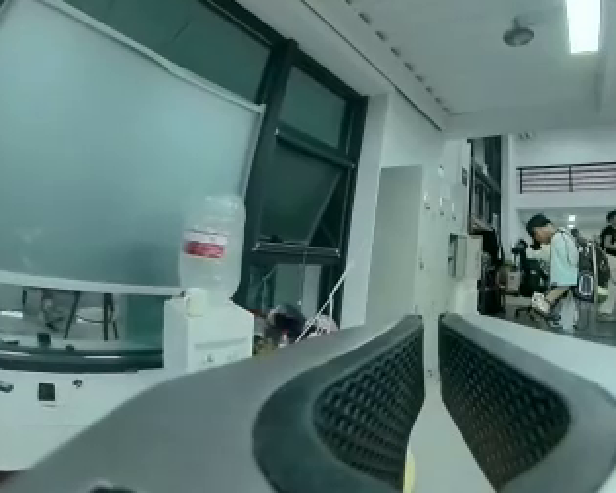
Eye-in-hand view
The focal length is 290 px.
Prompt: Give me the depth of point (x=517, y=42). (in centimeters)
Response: 112.2 cm.

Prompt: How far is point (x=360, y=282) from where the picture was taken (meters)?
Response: 2.368 m.

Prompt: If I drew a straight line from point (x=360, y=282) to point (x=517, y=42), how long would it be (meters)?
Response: 2.052 m.

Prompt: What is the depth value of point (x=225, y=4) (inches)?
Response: 61.1 in.

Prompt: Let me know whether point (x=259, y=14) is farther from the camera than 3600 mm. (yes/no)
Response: No.

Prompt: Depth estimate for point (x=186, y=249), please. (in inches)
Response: 50.1 in.

